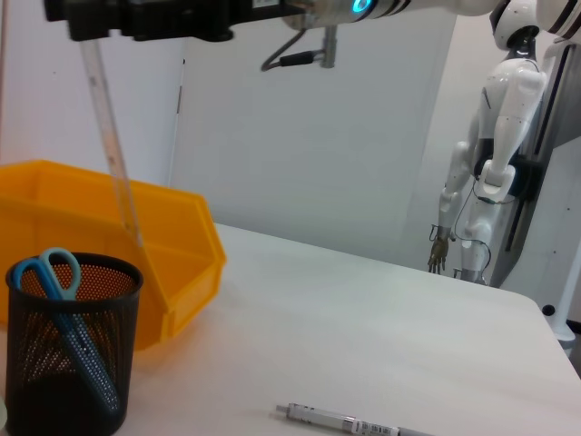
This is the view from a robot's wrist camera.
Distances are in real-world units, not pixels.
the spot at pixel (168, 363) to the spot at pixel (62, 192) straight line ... 22.3 cm
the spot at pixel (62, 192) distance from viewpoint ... 57.2 cm
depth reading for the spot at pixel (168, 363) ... 47.2 cm
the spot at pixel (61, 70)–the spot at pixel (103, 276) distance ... 30.4 cm
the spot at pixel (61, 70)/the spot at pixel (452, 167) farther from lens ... the spot at pixel (452, 167)
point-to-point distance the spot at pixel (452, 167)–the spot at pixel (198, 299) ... 210.4 cm
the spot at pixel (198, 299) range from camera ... 50.6 cm
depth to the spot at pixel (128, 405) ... 40.9 cm
